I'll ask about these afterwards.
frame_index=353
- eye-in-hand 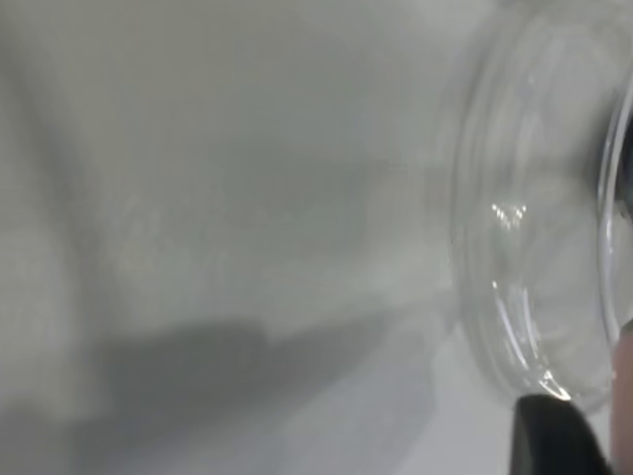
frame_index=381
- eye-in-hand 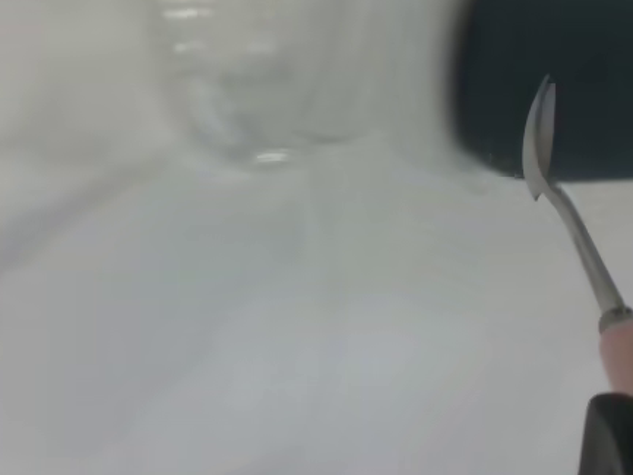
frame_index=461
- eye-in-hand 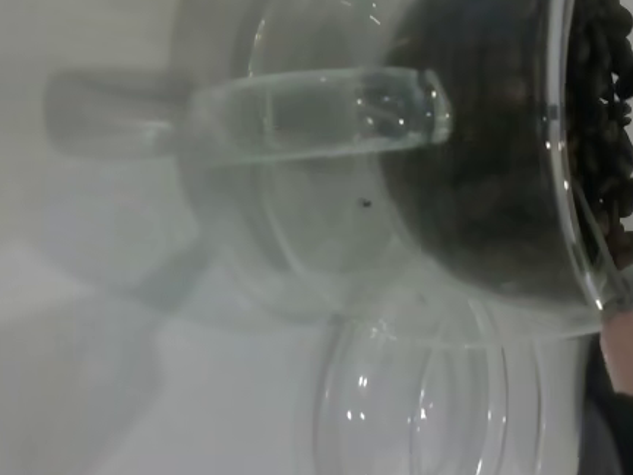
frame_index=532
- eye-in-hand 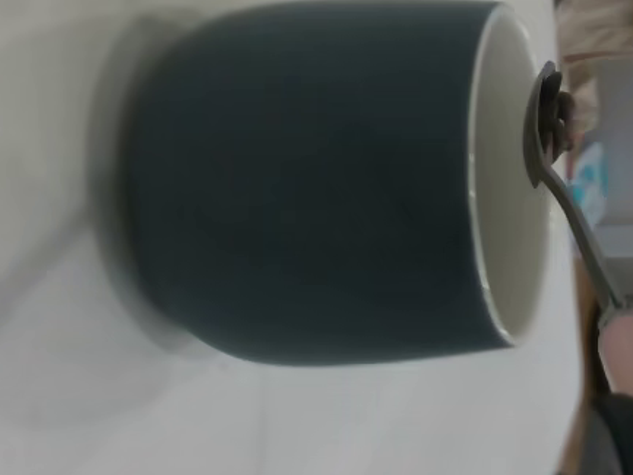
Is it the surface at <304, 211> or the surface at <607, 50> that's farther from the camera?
For the surface at <304, 211> versus the surface at <607, 50>, the deeper object is the surface at <607, 50>.
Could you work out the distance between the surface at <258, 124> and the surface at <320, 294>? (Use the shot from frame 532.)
The distance from the surface at <258, 124> to the surface at <320, 294> is 3.9 cm.
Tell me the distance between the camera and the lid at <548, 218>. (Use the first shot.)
The estimated depth of the lid at <548, 218> from the camera is 19.0 cm.
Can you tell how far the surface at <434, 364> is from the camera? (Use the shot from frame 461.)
The camera sees the surface at <434, 364> at a depth of 26.7 cm.
